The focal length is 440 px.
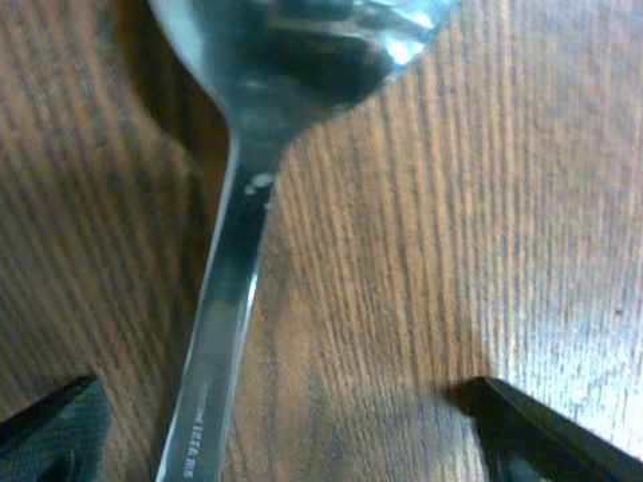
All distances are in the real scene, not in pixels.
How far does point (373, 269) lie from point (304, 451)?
0.051 metres

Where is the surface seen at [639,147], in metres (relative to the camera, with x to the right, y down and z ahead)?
(0.054, -0.016, 0.079)

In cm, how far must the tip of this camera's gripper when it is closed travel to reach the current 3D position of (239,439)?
1.8

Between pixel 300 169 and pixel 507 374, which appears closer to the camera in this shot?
pixel 300 169

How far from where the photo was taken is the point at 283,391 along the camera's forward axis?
96 mm

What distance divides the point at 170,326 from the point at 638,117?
0.092 m

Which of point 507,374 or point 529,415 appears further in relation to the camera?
point 507,374

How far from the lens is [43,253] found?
0.258ft

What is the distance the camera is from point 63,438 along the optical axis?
7.5 centimetres

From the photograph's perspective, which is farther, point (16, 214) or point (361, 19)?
point (16, 214)

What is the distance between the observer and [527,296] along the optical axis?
8.9 centimetres

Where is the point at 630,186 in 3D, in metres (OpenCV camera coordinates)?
(0.054, -0.010, 0.081)

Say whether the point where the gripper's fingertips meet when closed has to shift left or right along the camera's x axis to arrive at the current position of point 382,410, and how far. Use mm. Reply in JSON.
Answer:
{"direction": "right", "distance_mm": 22}

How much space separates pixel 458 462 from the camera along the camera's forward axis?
108mm

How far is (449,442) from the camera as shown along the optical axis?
105mm

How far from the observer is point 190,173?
0.074 meters

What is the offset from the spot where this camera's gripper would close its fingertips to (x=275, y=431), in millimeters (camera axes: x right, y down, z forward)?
(-3, 10, 6)

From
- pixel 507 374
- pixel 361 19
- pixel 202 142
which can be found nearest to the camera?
pixel 361 19

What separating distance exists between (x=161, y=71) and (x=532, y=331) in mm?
87

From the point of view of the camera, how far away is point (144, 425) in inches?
3.84

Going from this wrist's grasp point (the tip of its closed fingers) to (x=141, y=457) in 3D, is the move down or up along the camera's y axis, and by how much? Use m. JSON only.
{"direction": "down", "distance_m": 0.018}

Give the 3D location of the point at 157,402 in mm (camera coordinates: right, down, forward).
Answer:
(-37, 36, 95)

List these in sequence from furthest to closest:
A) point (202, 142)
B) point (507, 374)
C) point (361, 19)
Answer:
point (507, 374) > point (202, 142) > point (361, 19)

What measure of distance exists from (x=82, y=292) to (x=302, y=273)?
4.4 centimetres

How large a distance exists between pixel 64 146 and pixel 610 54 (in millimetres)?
90

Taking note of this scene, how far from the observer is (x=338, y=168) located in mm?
76

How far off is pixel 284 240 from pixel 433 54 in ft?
0.131
